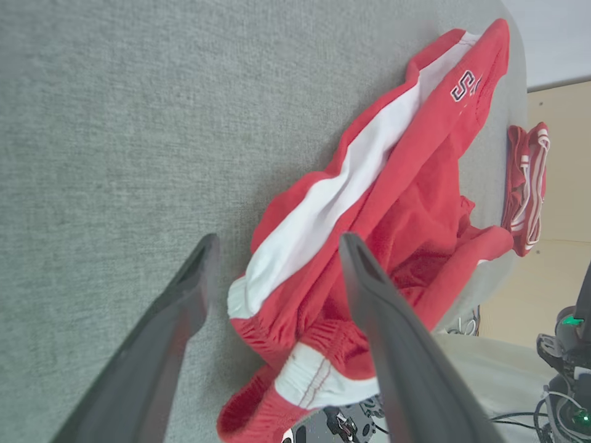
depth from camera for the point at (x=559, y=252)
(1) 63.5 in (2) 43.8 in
2
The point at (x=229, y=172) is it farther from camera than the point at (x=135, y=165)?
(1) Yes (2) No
1
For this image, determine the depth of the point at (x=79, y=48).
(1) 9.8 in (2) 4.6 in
2
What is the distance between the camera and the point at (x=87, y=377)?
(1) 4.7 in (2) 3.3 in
1
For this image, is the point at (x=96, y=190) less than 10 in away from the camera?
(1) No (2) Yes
2
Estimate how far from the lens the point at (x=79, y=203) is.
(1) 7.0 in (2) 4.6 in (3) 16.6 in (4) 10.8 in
2
